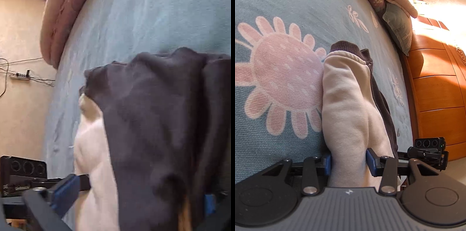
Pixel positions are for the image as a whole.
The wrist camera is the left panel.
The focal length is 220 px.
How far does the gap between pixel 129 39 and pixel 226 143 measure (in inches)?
9.36

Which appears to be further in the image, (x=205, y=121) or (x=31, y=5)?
(x=31, y=5)

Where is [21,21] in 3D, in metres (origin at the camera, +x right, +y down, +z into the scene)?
(-1.090, -1.090, 2.195)

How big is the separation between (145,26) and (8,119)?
1.905m

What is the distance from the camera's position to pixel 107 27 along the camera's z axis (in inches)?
17.96

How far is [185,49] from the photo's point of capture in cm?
14.9

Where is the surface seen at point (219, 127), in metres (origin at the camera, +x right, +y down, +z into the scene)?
(0.060, 0.007, 0.116)

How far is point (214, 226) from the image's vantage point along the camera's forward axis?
2.33 inches

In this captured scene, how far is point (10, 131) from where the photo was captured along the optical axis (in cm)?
183.9

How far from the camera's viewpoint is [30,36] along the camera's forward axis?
2.185 m

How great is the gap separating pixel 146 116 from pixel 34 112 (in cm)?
199.4

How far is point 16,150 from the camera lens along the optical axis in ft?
5.962

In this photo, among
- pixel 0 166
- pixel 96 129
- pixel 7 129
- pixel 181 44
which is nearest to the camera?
pixel 181 44

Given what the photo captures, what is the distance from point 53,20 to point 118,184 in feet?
4.241

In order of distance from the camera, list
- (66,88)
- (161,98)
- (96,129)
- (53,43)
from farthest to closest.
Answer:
(53,43)
(66,88)
(96,129)
(161,98)

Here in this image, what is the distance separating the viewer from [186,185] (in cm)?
10.4

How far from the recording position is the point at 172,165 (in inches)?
4.40

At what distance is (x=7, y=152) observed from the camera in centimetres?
177.9

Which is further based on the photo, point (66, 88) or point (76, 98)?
point (66, 88)

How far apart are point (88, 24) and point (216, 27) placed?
578mm

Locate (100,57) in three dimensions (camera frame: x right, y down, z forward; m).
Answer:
(-0.034, -0.125, 0.457)

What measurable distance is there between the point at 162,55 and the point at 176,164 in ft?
0.432
